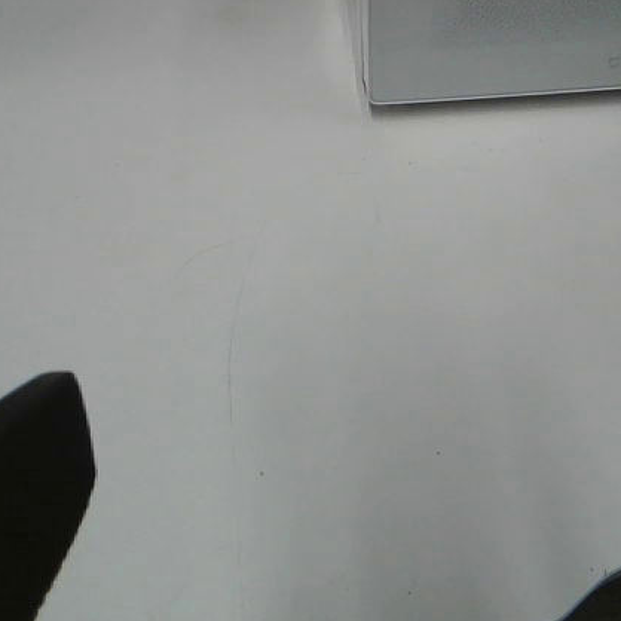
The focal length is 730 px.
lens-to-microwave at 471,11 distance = 19 inches.
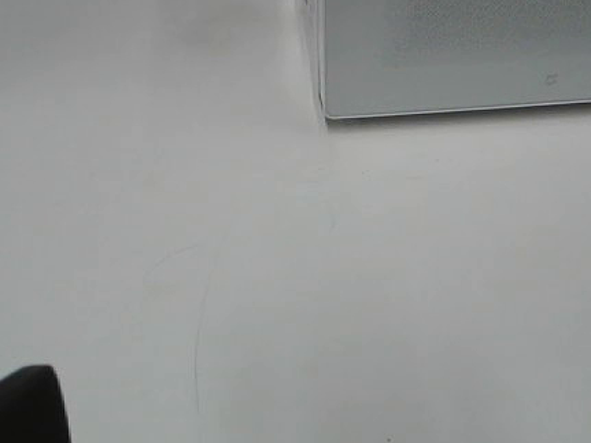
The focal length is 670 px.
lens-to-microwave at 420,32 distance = 19 inches.
